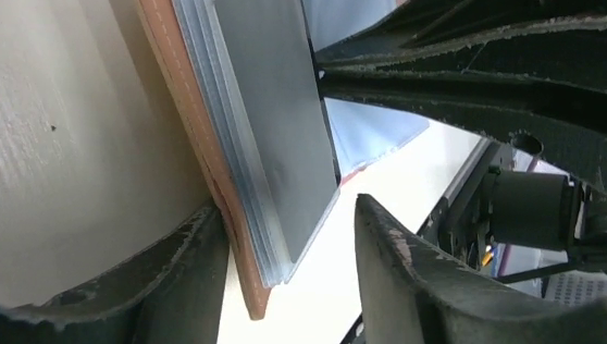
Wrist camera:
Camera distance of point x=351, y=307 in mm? Its depth is about 234 mm.
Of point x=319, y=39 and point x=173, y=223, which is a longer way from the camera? It's point x=319, y=39.
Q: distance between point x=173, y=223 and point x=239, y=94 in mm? ~42 mm
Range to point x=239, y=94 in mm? Depth: 132 mm.
